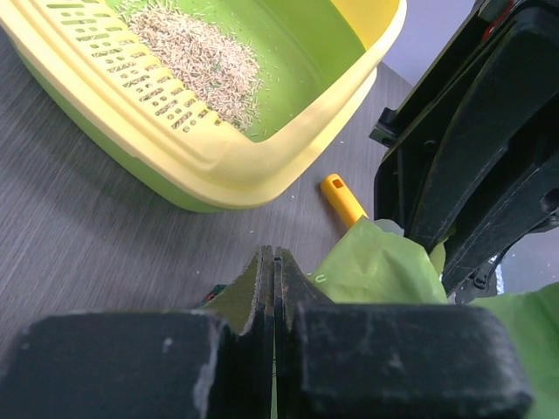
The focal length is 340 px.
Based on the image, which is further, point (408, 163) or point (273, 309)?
point (408, 163)

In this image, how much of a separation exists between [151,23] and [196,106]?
0.18 metres

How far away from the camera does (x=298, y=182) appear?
40.8cm

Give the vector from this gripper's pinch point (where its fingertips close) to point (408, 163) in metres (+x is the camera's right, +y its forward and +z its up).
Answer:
(0.063, 0.009, 0.040)

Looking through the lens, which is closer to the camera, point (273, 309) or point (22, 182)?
point (273, 309)

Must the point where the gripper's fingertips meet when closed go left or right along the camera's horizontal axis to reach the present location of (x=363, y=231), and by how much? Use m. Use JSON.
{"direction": "right", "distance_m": 0.037}

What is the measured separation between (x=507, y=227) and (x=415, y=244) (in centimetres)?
3.6

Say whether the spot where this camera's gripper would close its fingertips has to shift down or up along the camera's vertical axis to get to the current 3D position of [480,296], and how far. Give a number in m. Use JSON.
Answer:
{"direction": "down", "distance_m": 0.111}

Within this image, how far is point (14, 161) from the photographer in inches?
10.20

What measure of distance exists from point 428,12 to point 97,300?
2.181 feet

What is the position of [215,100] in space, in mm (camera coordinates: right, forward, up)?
(-72, 377, 122)

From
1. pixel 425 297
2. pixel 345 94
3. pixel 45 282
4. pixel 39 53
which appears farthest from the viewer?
pixel 345 94

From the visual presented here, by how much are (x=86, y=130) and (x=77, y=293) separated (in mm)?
128

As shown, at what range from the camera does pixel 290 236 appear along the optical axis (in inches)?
14.69

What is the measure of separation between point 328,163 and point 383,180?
0.903ft

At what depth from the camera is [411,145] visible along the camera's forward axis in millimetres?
158

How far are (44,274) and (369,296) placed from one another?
0.23 meters

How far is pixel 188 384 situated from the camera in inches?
1.18

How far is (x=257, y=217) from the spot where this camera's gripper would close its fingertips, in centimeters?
21.1

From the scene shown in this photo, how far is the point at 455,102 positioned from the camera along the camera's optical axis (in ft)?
0.43

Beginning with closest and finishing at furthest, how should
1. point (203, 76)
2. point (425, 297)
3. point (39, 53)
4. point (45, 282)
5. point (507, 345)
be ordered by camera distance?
point (507, 345)
point (425, 297)
point (39, 53)
point (45, 282)
point (203, 76)

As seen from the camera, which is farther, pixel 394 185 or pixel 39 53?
pixel 39 53

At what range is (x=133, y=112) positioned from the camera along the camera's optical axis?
0.22m

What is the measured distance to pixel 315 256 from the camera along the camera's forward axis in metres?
0.38

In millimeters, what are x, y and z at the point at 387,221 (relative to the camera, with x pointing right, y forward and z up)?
(46, 148, -4)

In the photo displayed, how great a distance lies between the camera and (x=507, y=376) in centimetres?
3.0

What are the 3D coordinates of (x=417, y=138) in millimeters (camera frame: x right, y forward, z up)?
(62, 153, 33)
